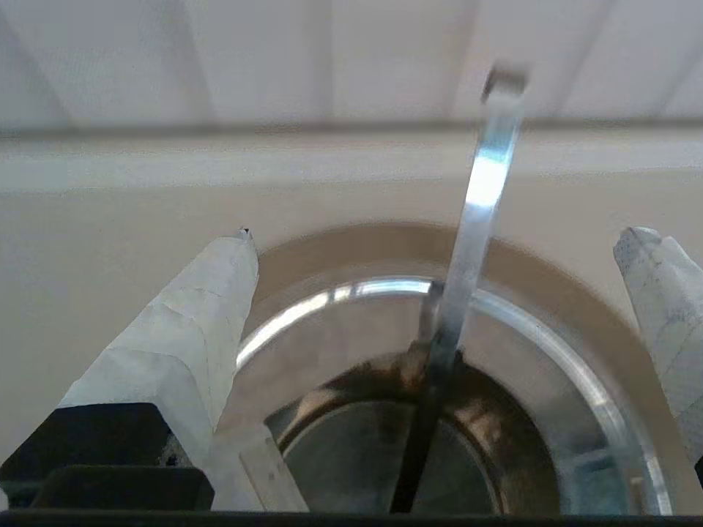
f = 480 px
For the surface at (266, 456) versus the surface at (241, 170), the deeper object is the surface at (241, 170).
The surface at (241, 170) and the surface at (285, 313) are 10.5 cm apart.
In camera coordinates, the surface at (511, 66) has a depth of 28.3 cm.
